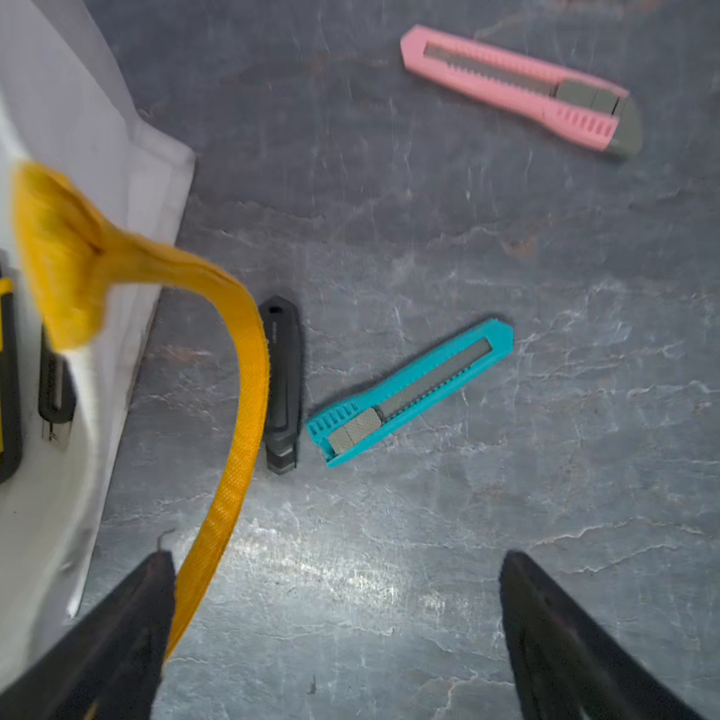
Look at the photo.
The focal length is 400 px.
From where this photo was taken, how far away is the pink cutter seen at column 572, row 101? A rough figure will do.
roughly 10 in
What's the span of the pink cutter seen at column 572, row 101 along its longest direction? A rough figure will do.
roughly 6 in
